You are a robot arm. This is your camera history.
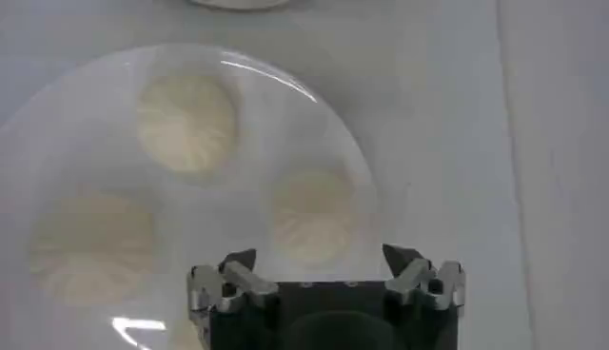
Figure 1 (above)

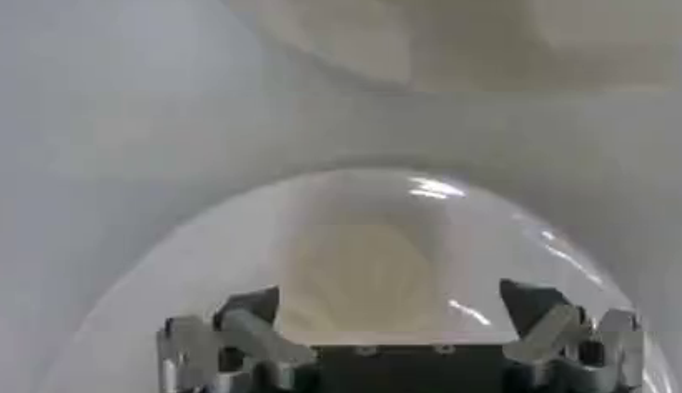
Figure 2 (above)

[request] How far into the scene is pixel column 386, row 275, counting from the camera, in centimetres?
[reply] 26.2
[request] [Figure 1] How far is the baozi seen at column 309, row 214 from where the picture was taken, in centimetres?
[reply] 28.7
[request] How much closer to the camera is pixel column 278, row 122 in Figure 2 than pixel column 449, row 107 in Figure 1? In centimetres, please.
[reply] 7.4
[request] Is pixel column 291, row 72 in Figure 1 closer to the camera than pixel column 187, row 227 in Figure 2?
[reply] No
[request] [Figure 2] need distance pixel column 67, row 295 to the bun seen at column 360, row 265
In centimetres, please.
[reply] 14.1
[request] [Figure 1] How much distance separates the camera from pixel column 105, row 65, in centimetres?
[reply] 23.2
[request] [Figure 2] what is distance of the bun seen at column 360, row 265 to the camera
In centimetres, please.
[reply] 26.1
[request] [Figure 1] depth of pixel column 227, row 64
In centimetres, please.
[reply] 26.1
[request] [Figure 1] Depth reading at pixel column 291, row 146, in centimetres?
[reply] 28.3
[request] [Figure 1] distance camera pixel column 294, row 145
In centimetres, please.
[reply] 28.3
